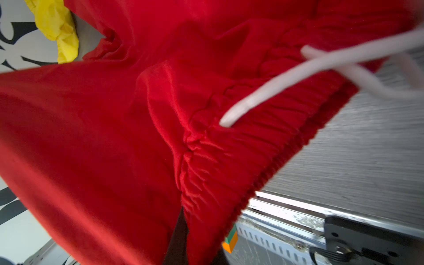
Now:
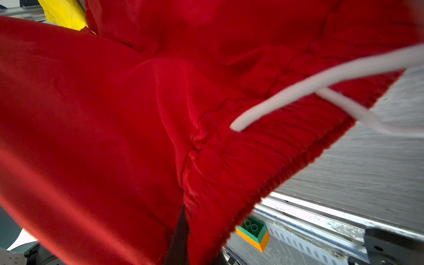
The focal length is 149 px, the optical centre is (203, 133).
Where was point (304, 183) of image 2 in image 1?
[276, 176]
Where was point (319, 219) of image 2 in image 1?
[286, 213]
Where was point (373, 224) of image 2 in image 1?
[332, 213]
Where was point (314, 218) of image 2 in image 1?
[282, 212]
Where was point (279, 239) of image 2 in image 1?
[248, 238]
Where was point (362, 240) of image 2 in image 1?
[321, 230]
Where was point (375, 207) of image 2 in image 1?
[334, 195]
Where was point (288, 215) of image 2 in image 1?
[258, 212]
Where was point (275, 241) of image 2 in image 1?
[243, 241]
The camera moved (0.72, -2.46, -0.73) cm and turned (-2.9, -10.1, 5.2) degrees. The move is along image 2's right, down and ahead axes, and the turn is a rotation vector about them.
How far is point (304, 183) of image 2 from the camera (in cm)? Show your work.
Same point in image 1: (276, 176)
Lens distortion: small
With the camera's turn undone = (276, 176) rotated by (2.9, 10.1, -5.2) degrees = (315, 164)
Disparity in y = 164 − 183 = -19 px
Pixels from centre = 164 − 133 = 31 px
Depth = (focal length × move down − pixels from centre × move ahead) ÷ disparity = (149 × (-2.46) − 31 × (-0.73)) ÷ (-19) = (-366.54 − (-22.63)) ÷ (-19) = -343.91 ÷ (-19) = 18.1 cm
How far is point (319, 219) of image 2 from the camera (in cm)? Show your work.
Same point in image 1: (286, 213)
Lens distortion: small, but non-square pixels can throw off triangulation
Estimated depth ≈ 20.0 cm
